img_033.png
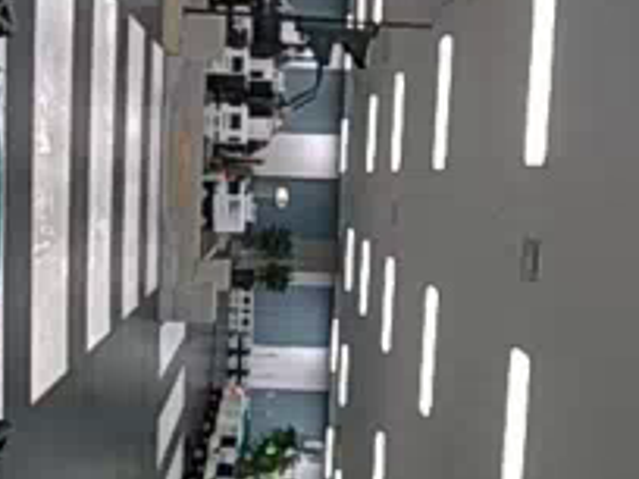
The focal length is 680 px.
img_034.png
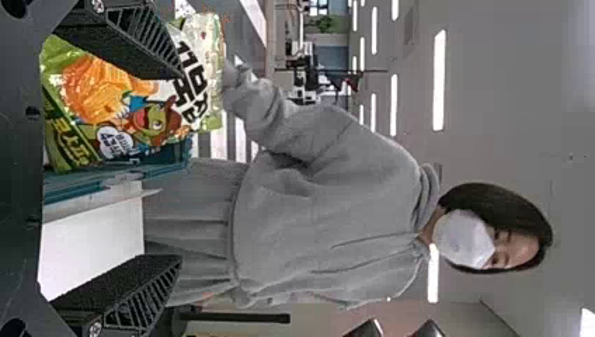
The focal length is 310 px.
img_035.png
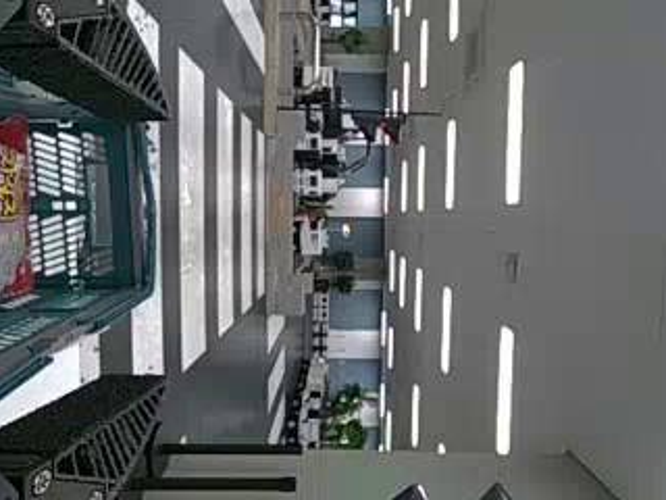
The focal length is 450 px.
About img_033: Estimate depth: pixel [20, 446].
about 2.99m
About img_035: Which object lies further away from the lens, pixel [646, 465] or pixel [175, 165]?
pixel [175, 165]
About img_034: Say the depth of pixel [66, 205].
about 0.43m
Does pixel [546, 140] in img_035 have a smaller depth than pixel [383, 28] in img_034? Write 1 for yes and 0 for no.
1
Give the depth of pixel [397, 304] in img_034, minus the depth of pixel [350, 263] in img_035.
-11.08m
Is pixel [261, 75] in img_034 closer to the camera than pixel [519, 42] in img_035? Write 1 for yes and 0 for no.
0
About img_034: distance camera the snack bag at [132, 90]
about 0.35m
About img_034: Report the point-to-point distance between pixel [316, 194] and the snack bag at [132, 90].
about 0.42m
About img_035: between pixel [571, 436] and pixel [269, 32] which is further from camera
pixel [269, 32]
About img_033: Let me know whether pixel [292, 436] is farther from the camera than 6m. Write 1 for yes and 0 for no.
1
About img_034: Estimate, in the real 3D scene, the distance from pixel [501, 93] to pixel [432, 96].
about 1.62m
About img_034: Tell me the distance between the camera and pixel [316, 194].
about 0.66m
